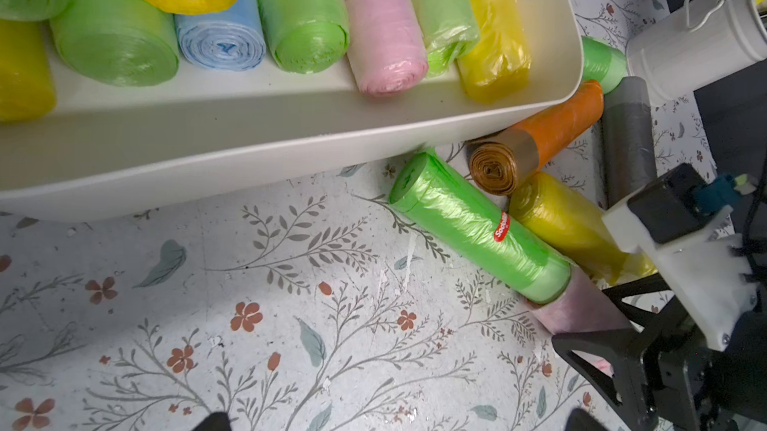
> How far should the grey roll @ (627, 140) move left/right, up/down and forward/back, in the camera's frame, to reach where the green roll @ (477, 234) is?
left by 18.0 cm, down by 9.0 cm, back by 11.3 cm
> would the gripper's fingertips end up beyond the orange roll @ (538, 140) after going 9.2 cm forward? Yes or no?
no
> Along the image's horizontal axis, which side of the jaws does the yellow roll @ (569, 228) fall on?
right
> Say left or right: where is the orange roll @ (538, 140) relative to the gripper in the picture?
right
> Would the gripper's fingertips be past the yellow roll @ (569, 228) after a 40 cm push forward? Yes or no?
yes
> Should the gripper be moved down or up in the picture so that it moves toward the orange roll @ (538, 140)?
up
